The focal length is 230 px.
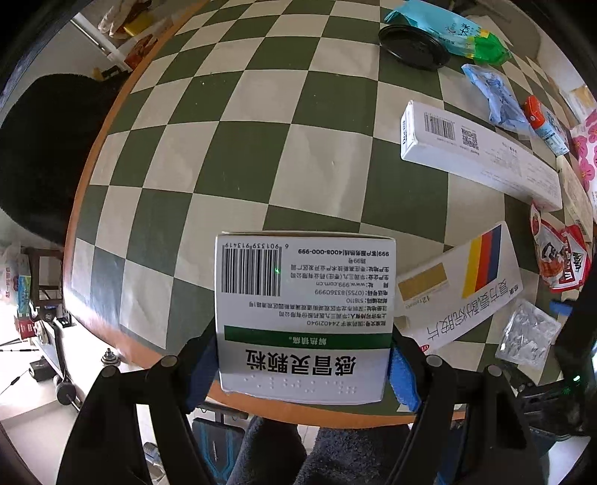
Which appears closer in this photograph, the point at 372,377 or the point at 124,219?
the point at 372,377

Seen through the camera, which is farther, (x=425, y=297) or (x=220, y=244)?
(x=425, y=297)

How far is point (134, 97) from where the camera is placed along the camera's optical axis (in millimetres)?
212

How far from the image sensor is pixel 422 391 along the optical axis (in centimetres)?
6.0

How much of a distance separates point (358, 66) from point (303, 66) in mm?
59

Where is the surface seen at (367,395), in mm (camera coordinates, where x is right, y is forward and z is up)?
(29, 82, -62)

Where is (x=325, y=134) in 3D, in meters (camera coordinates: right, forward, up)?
(0.022, 0.177, 0.102)

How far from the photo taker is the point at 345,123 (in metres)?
0.176

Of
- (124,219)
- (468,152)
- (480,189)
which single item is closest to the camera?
(468,152)

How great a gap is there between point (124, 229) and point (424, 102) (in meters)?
0.342

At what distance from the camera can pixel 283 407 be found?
0.551ft

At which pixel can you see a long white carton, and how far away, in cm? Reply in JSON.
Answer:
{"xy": [481, 157], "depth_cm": 13.4}

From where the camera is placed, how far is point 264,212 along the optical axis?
17.7cm

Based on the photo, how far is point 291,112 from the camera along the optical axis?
7.14 inches

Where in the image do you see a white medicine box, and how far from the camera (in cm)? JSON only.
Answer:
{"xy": [304, 309], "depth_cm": 8.6}

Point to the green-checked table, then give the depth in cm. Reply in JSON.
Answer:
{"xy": [238, 130], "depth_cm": 18.5}

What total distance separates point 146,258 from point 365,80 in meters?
0.283

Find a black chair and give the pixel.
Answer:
[44, 149]

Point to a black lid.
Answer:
(414,46)

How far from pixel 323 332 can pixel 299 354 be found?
0.014 metres

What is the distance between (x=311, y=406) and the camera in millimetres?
165

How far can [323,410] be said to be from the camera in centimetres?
16.4
